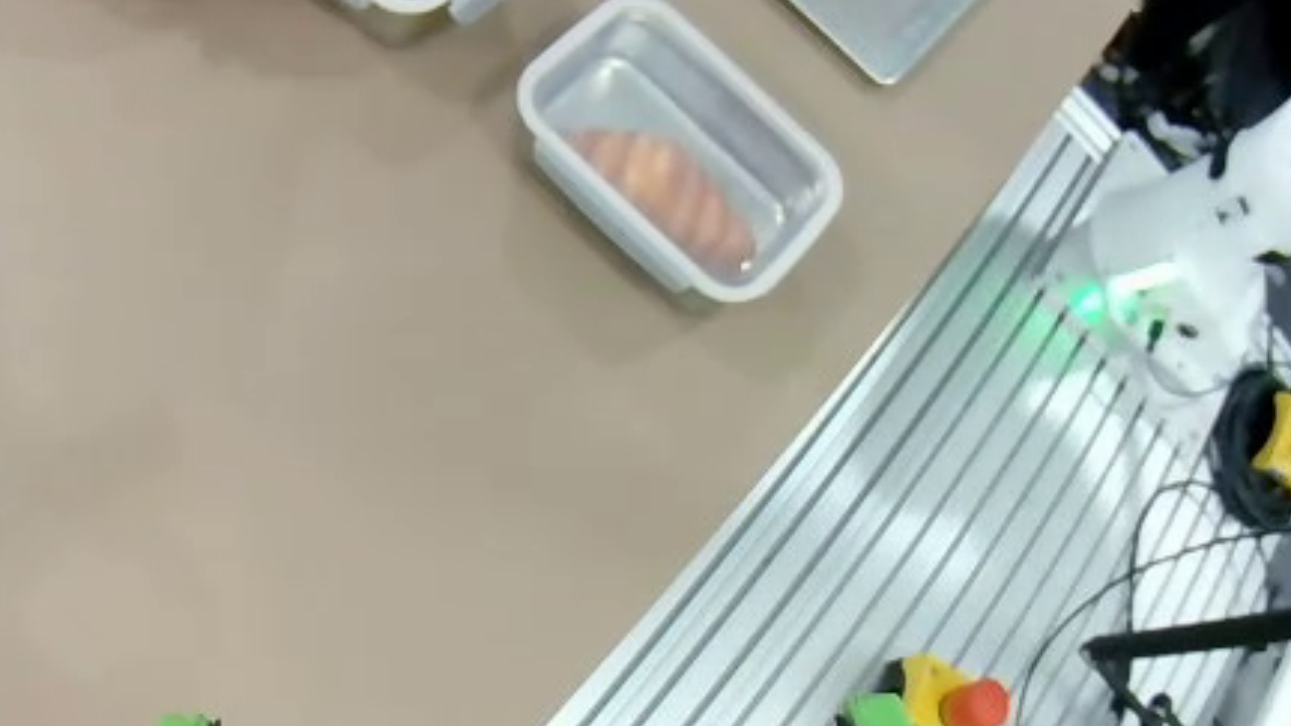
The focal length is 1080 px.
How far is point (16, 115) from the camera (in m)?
0.59
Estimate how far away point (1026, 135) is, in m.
0.77
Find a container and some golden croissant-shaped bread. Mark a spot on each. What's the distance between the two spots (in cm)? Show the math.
Container: at (629, 73), depth ≈ 68.5 cm
Golden croissant-shaped bread: at (646, 165), depth ≈ 63.5 cm
Difference in the image plane ≈ 7.7 cm
Depth difference = 68.5 - 63.5 = 5.0 cm
Distance = √(difference in the image plane² + depth difference²) = √(7.7² + 5.0²) = 9.2 cm
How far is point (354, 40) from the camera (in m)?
0.65
